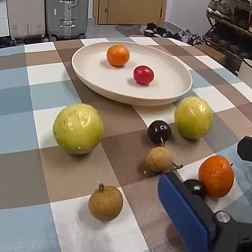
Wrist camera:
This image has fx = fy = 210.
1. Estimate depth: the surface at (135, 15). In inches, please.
86.5 inches
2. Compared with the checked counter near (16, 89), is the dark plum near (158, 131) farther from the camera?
no
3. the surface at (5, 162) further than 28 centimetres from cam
no
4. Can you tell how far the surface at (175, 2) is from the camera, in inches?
85.3 inches
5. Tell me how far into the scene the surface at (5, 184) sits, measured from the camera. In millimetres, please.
161 millimetres
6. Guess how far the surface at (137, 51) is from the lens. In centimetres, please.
39.9 centimetres
